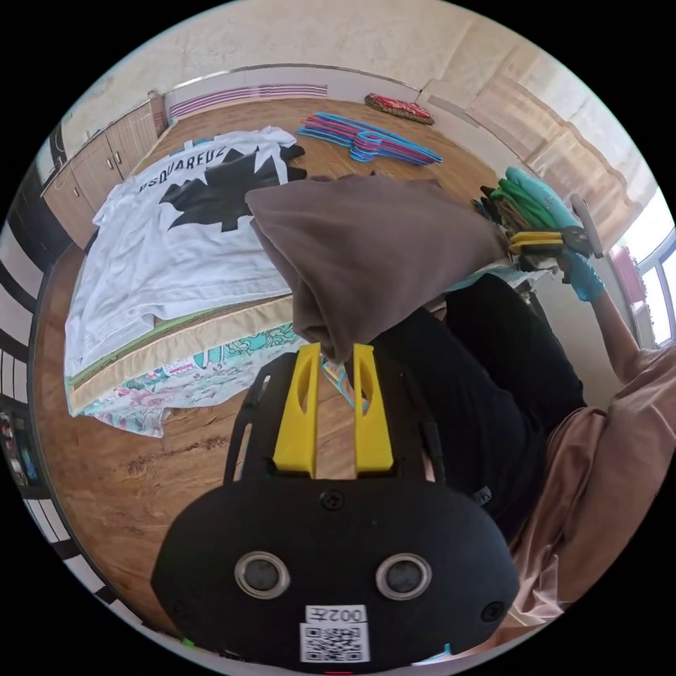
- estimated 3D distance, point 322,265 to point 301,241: 2 in
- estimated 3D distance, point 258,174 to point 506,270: 26 in
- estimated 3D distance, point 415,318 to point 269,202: 11 in
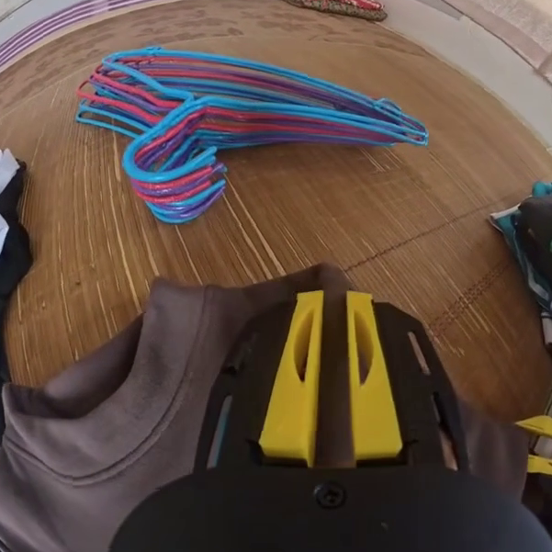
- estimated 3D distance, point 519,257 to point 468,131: 15 in
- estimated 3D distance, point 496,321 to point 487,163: 16 in
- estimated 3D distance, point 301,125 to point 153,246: 7 in
